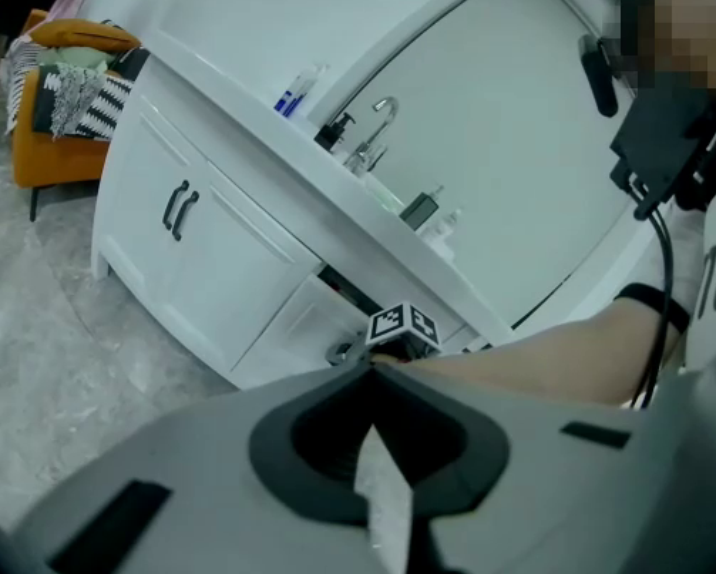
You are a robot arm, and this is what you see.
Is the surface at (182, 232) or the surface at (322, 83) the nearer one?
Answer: surface at (182, 232)
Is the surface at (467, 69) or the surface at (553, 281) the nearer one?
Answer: surface at (467, 69)
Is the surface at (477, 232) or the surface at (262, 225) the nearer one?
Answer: surface at (262, 225)
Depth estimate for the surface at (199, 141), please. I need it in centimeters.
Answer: 30.0
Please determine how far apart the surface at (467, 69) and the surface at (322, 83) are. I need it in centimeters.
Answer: 67.0
